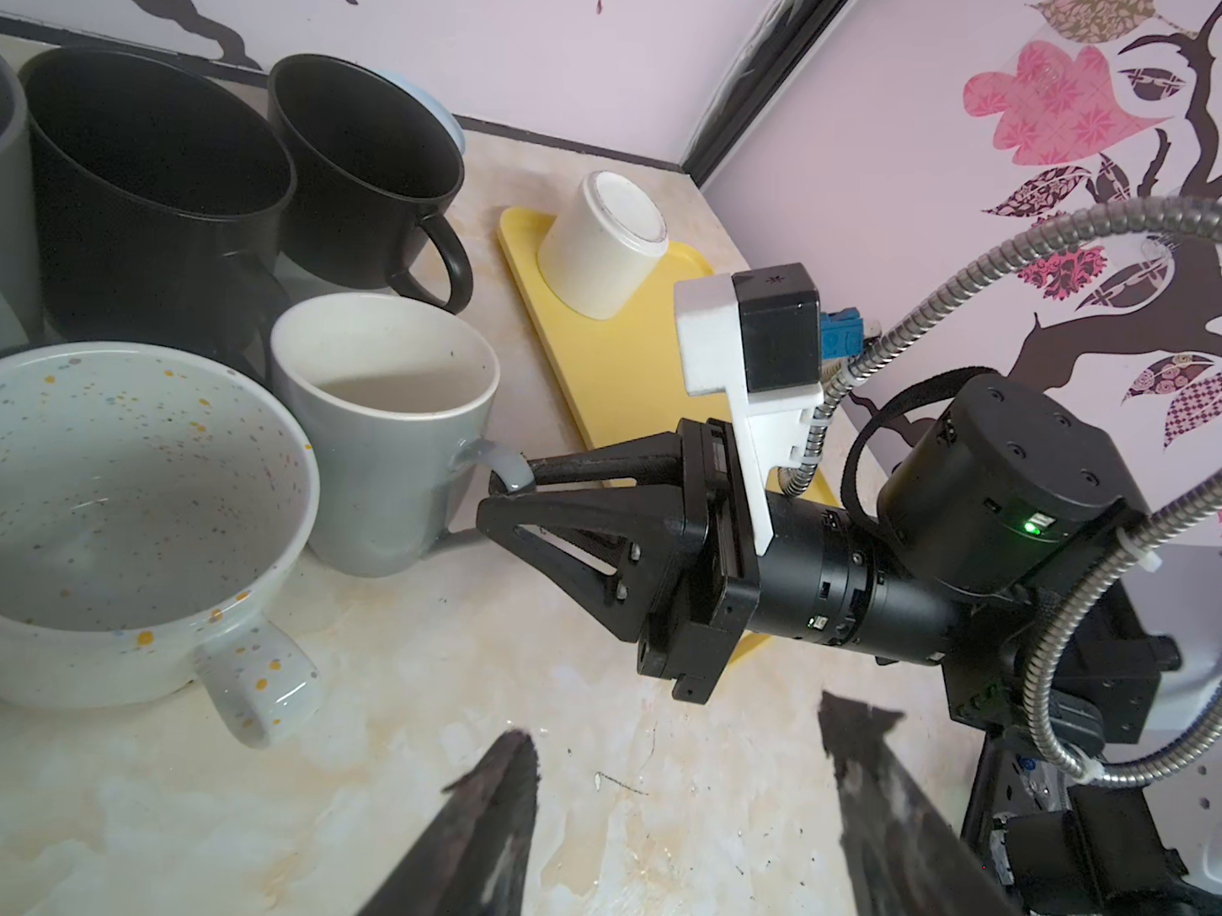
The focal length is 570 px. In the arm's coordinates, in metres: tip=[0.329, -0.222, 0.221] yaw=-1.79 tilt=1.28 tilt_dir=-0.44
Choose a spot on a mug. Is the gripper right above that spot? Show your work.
Mug: pixel (95, 487)
Where the gripper would land: (352, 897)
Offset right in the image: about -0.139 m
Offset up in the image: about 0.112 m
Image right, in the arm's axes = (cos(yaw), sin(yaw)) = (cos(-1.79), sin(-1.79)) = (-0.217, -0.976)
Image up, in the arm's axes = (-sin(yaw), cos(yaw)) = (0.976, -0.217)
Move = offset right * image right + offset up * image up = -0.139 * (-0.217, -0.976) + 0.112 * (0.976, -0.217) = (0.139, 0.111) m
Goal = tip + move = (0.329, -0.222) + (0.139, 0.111) = (0.468, -0.111) m
Length of the move = sqrt(0.139^2 + 0.111^2) = 0.178 m
Lined up (within 0.02 m)? 0.178 >= 0.02, so no
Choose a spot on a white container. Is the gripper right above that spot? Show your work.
White container: pixel (606, 242)
Where the gripper would land: (352, 897)
Offset right in the image: about 0.030 m
Offset up in the image: about 0.367 m
Image right, in the arm's axes = (cos(yaw), sin(yaw)) = (cos(-1.79), sin(-1.79)) = (-0.217, -0.976)
Image up, in the arm's axes = (-sin(yaw), cos(yaw)) = (0.976, -0.217)
Move = offset right * image right + offset up * image up = 0.030 * (-0.217, -0.976) + 0.367 * (0.976, -0.217) = (0.352, -0.109) m
Goal = tip + move = (0.329, -0.222) + (0.352, -0.109) = (0.681, -0.331) m
Length of the move = sqrt(0.352^2 + (-0.109)^2) = 0.368 m
Lined up (within 0.02 m)? 0.368 >= 0.02, so no
